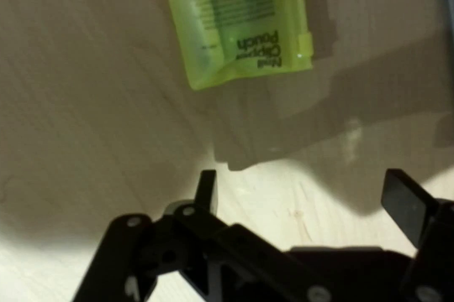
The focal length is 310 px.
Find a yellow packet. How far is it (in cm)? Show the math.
Pixel: (245, 37)
Endpoints: (180, 45), (306, 22)
Size in pixels = √((306 - 180)² + (45 - 22)²) = 128 px
Actual size ≈ 6.0 cm
Depth = focal length · actual size / size in pixels = 310 · 6.0 / 128 = 14.5 cm
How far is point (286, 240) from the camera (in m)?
0.220
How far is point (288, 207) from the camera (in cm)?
20.7
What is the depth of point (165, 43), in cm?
15.4
